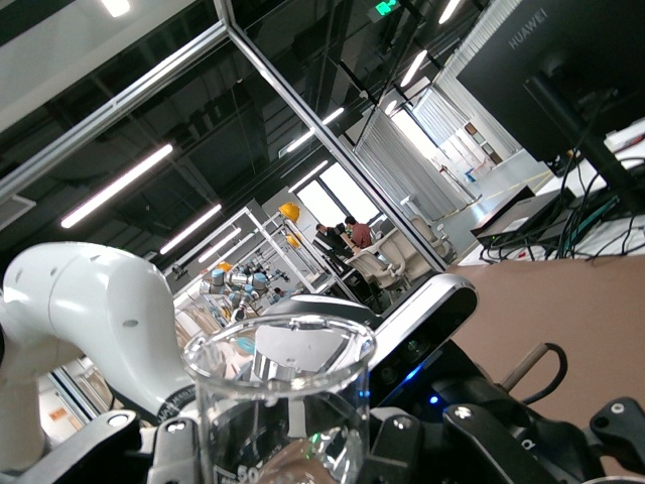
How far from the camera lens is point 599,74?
715mm

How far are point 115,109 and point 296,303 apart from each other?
128.7 cm

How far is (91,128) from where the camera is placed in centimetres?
126.7

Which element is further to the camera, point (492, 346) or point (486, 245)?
point (486, 245)

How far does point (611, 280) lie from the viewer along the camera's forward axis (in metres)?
0.599

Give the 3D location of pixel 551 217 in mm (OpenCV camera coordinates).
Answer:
(557, -65, 951)

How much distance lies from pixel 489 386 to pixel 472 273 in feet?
2.997

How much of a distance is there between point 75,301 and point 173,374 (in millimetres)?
129

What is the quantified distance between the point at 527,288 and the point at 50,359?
0.813 meters

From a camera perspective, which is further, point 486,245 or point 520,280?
point 486,245

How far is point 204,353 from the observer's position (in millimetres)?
116

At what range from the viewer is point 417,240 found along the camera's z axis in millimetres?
1340

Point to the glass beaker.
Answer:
(275, 388)

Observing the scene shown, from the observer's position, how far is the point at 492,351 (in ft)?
2.217

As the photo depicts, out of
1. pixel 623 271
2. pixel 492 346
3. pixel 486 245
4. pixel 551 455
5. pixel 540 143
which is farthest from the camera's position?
pixel 486 245

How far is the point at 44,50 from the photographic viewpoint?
2.204 meters

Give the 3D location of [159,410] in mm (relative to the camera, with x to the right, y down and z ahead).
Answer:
(-159, 161, 372)

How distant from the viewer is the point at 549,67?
77.2 centimetres
